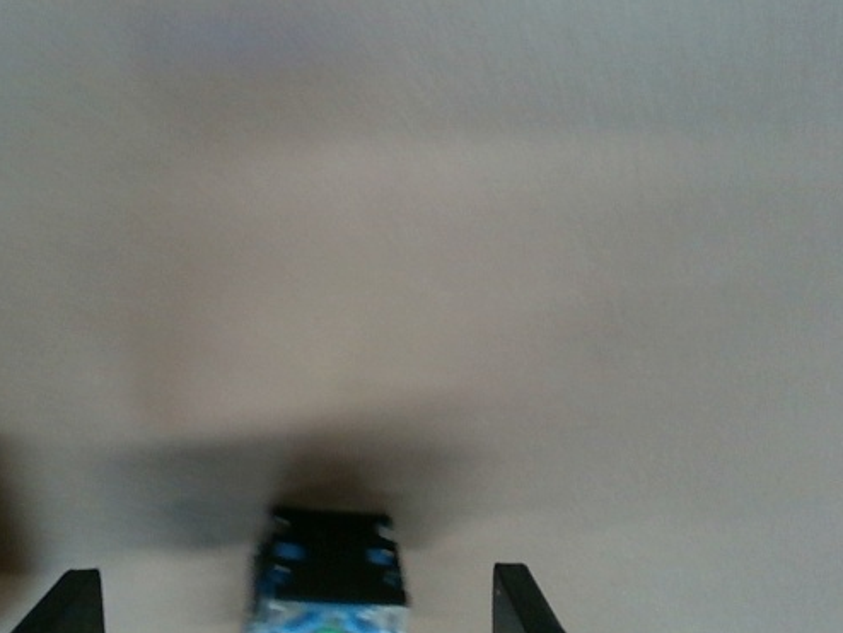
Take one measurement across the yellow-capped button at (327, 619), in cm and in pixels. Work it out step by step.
True span ≈ 3.7 cm
Edges: (246, 619), (406, 619)
Span in pixels = 406 - 246 = 160 px
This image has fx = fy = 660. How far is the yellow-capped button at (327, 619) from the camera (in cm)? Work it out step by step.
Distance = focal length × true span / span in pixels = 660 × 3.7 / 160 = 15.3 cm
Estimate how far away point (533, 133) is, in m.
0.126
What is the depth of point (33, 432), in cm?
15.0
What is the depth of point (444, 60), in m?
0.118
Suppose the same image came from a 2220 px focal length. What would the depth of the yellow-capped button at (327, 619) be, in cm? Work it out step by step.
Distance = focal length × true span / span in pixels = 2220 × 3.7 / 160 = 51.3 cm
